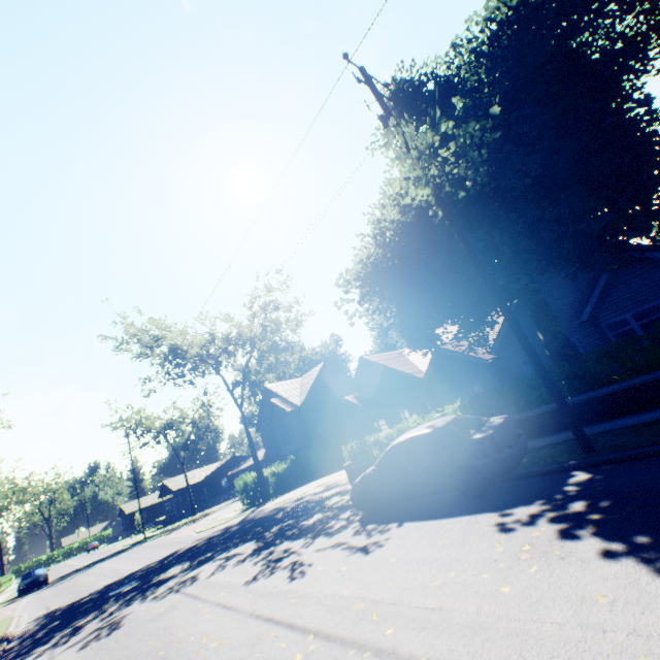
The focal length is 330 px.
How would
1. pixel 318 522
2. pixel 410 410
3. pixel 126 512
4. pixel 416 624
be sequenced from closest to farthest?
1. pixel 416 624
2. pixel 318 522
3. pixel 410 410
4. pixel 126 512

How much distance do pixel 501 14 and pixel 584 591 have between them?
41.6 ft

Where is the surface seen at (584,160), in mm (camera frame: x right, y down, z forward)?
(5588, -3729, 7254)

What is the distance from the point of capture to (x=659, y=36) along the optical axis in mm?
7438

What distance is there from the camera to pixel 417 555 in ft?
17.6

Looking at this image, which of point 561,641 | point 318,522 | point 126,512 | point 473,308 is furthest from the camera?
point 126,512

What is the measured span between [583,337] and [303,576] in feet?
58.7

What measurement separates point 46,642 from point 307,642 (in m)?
10.5

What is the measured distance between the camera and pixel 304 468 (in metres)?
28.9

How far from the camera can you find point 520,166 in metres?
8.52

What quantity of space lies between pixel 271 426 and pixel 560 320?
32028 millimetres

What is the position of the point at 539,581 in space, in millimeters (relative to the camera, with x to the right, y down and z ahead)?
(2253, 2696, 3543)

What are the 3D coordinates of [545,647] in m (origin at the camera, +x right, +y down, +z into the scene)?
(1.76, 2.60, 2.70)

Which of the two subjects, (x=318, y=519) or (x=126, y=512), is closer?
(x=318, y=519)

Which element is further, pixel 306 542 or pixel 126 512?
pixel 126 512

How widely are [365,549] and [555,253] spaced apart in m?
8.89

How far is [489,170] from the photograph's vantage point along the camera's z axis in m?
7.58

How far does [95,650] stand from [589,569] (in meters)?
9.57

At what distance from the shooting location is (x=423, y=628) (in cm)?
353

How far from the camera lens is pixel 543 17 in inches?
336

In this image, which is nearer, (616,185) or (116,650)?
(116,650)

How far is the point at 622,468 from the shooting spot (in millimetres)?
5582

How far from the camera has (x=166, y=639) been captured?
5.99 metres
